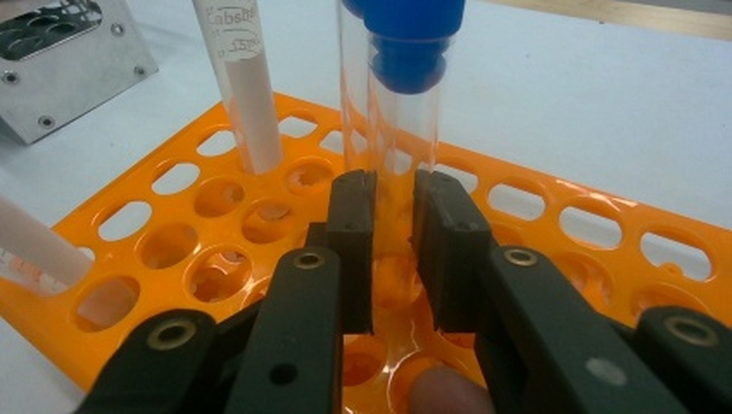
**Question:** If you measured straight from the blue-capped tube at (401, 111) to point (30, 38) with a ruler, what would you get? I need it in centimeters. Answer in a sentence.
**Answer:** As the crow flies, the blue-capped tube at (401, 111) to point (30, 38) is 27.2 centimetres.

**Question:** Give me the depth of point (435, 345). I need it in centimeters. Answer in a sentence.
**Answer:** Along the camera's viewing axis, point (435, 345) is 8.3 centimetres out.

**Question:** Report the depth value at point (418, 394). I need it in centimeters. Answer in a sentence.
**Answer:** Point (418, 394) appears at a camera distance of 8.7 centimetres.

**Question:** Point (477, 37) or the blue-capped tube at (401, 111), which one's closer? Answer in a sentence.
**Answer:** The nearer to the camera, of the blue-capped tube at (401, 111) and point (477, 37), is the blue-capped tube at (401, 111).

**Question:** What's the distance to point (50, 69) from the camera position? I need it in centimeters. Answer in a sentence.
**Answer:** The range from the camera to point (50, 69) is 22.9 centimetres.

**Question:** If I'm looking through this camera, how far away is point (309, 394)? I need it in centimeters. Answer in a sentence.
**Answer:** By my estimate, point (309, 394) is 4.5 centimetres from the camera.

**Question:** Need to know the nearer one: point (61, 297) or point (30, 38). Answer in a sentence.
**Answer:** Of point (61, 297) and point (30, 38), the camera is closer to point (61, 297).

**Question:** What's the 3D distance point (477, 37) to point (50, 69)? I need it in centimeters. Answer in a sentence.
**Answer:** A string stretched from point (477, 37) to point (50, 69) would measure 29.1 centimetres.

